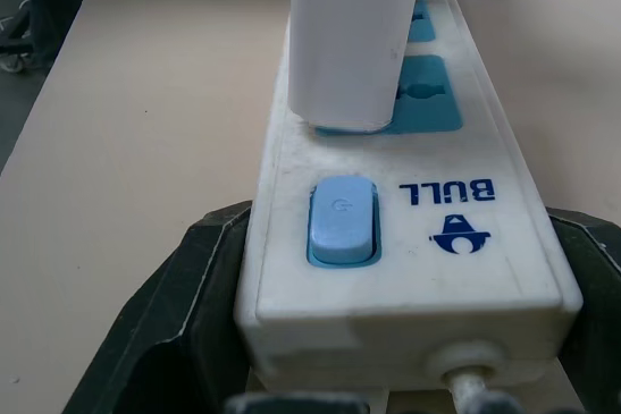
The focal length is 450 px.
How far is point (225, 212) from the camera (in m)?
0.08
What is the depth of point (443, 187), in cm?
8.3
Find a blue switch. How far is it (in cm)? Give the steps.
Location: (342, 237)
Edges: (310, 221), (374, 221)
Size in pixels = 374 - 310 = 64 px
Real size ≈ 1.1 cm
Depth = focal length · real size / size in pixels = 450 · 1.1 / 64 = 7.7 cm
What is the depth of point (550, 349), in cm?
7.4
